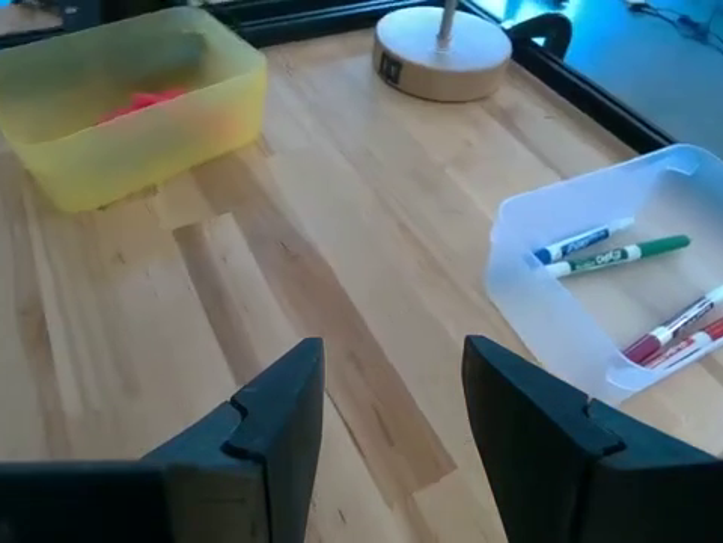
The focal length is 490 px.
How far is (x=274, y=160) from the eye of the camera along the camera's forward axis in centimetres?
40.2

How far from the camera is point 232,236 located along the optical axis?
1.139 feet

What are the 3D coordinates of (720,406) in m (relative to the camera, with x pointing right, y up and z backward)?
(0.217, -0.081, -0.294)

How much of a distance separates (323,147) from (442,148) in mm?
105

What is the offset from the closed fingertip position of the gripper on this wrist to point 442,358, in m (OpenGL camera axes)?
(0.041, -0.035, -0.190)

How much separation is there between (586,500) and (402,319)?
0.837 feet

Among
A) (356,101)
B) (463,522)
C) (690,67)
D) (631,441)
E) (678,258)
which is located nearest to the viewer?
(631,441)

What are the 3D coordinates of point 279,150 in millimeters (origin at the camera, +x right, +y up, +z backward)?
(-70, 103, -411)

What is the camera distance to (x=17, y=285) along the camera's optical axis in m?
0.305

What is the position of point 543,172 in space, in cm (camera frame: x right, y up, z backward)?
(15.7, 8.5, -42.2)

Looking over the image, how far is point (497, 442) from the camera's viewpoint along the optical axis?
0.281ft

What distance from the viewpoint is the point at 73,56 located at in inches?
15.22

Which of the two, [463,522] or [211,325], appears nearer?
[463,522]

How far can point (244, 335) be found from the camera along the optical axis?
29.7 cm

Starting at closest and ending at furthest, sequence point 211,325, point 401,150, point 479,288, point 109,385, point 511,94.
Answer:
1. point 109,385
2. point 211,325
3. point 479,288
4. point 401,150
5. point 511,94

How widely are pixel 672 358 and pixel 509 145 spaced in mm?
227

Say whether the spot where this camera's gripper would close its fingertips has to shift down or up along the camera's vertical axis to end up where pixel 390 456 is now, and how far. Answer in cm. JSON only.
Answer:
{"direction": "down", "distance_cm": 8.0}

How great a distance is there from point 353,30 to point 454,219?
308mm

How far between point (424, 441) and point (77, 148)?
279 millimetres

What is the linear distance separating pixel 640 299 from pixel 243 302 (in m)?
0.272

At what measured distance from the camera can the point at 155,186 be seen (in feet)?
1.220

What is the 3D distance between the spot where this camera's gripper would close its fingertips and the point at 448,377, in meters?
0.192

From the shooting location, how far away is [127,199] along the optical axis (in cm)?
36.0

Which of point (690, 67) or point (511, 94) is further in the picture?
point (690, 67)

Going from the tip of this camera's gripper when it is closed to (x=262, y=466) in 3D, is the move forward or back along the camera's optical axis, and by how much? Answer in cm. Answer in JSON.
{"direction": "back", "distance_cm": 5.1}

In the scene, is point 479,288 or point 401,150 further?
point 401,150

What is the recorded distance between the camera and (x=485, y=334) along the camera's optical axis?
12.32 inches
